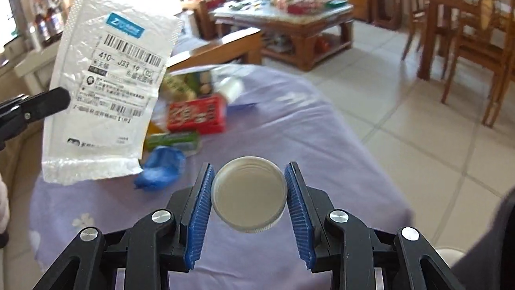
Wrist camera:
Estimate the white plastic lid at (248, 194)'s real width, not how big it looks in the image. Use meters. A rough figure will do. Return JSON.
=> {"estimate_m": 0.03}
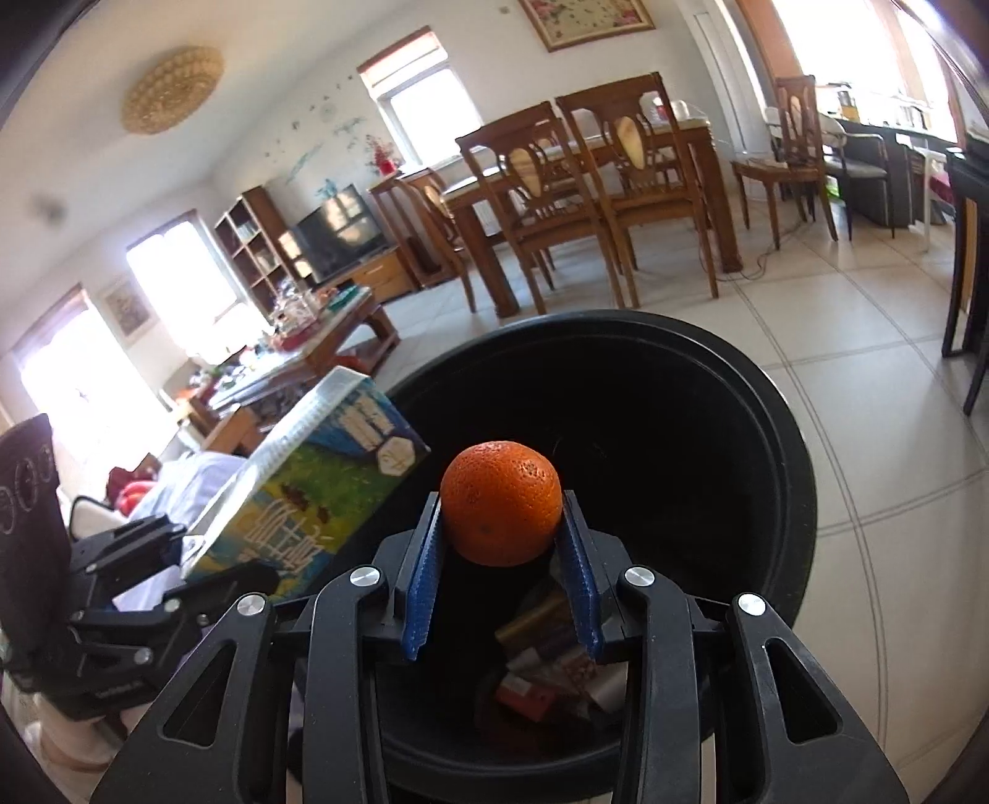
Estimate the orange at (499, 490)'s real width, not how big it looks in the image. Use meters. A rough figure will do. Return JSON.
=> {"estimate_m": 0.04}
